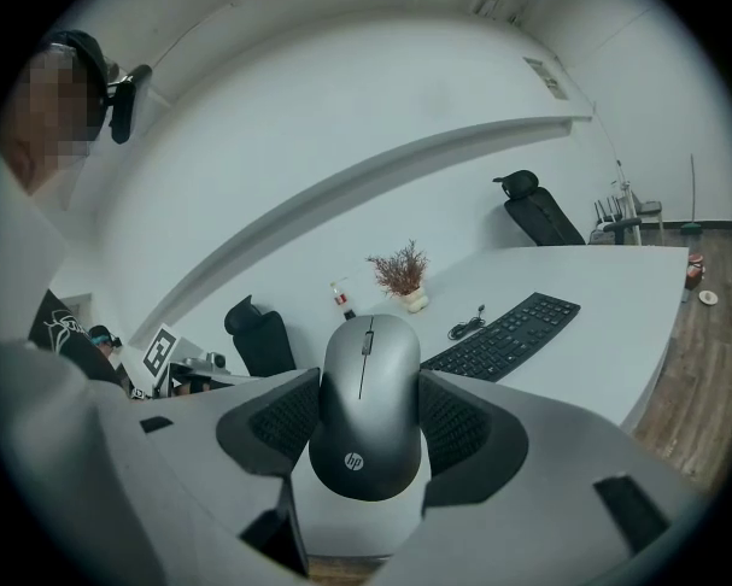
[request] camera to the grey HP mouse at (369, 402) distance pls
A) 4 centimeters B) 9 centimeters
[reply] B
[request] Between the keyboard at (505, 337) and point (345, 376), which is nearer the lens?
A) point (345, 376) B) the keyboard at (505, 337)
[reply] A
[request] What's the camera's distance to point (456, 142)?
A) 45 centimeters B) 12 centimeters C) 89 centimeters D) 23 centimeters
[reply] C
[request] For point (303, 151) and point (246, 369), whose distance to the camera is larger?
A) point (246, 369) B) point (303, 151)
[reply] A
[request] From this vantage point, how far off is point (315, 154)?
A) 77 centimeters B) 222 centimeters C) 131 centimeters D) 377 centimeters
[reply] A
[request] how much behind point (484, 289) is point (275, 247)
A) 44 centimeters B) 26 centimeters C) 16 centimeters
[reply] A
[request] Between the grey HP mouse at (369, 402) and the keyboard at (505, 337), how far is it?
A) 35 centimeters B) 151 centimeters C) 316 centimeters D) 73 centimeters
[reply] A
